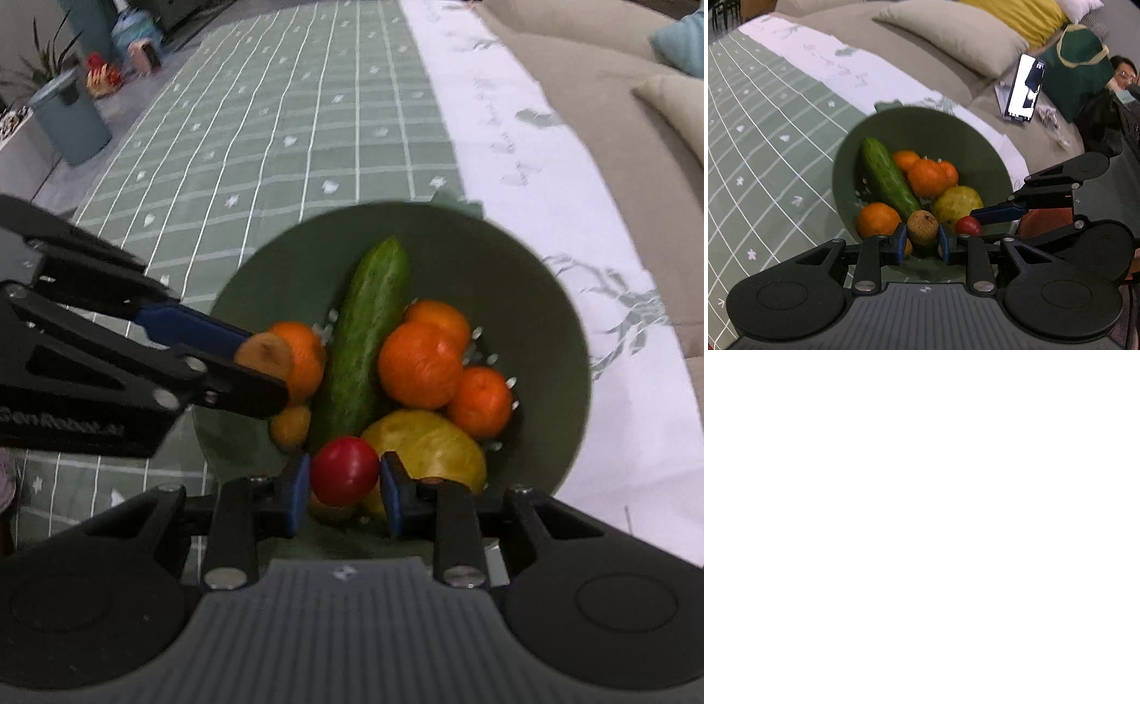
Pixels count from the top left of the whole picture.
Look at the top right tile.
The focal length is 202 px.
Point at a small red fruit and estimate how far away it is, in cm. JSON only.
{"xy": [968, 226], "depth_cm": 17.4}
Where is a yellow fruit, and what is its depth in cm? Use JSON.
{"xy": [958, 202], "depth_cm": 21.5}
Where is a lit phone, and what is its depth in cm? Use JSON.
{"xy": [1026, 88], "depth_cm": 37.2}
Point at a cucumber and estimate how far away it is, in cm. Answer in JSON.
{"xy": [886, 175], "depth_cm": 21.4}
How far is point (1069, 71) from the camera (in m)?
0.43
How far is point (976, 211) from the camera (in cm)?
19.1
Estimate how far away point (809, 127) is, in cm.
26.7
